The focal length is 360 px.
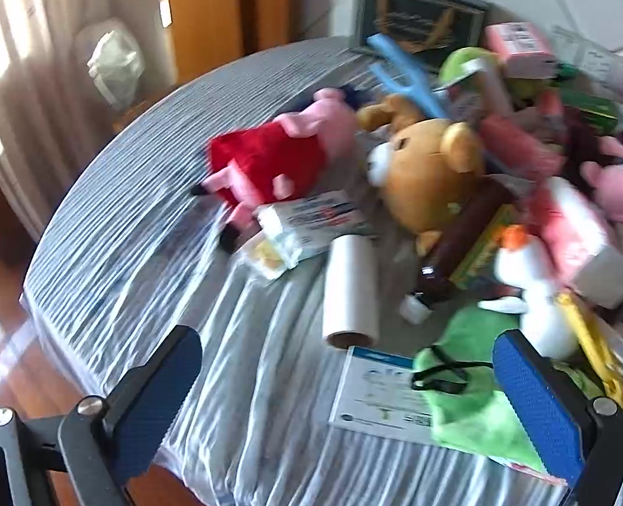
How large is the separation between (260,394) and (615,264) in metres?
0.317

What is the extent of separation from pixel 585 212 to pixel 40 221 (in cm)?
172.4

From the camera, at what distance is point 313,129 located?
0.366 meters

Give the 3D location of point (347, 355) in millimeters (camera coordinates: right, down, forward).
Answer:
(29, 86, 293)

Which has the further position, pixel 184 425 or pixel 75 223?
pixel 75 223

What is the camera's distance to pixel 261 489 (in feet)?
0.774

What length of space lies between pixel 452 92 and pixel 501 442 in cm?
35.6

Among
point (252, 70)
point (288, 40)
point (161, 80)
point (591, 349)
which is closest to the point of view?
point (591, 349)

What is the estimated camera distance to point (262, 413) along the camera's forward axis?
27.2 cm

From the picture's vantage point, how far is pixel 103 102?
1.162 m

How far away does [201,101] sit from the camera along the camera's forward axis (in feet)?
1.912

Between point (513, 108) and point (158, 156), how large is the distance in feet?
1.780

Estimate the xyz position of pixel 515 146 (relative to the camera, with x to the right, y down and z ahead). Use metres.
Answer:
(0.245, -0.127, 0.370)

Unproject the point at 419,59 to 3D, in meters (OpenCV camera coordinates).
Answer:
(0.218, -0.401, 0.642)

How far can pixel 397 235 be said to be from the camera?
38.3cm

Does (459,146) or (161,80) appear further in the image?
(161,80)

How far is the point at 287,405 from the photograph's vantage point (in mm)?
279

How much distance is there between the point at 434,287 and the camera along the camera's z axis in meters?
0.300

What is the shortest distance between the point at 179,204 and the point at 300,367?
0.826 ft

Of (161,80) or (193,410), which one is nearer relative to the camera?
(193,410)

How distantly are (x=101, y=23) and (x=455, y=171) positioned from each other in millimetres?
1407

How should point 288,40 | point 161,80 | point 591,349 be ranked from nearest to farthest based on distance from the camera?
point 591,349 → point 288,40 → point 161,80

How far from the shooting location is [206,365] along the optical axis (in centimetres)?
29.7
